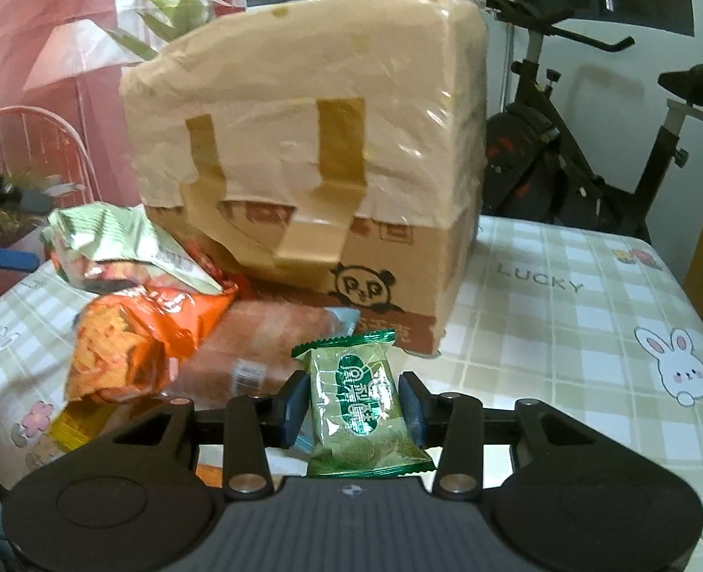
Find the depth of the exercise bike at <557, 131>. Answer: 95.8 cm
Where in the image can you see a checked tablecloth? Answer: <571, 339>
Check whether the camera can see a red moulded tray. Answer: No
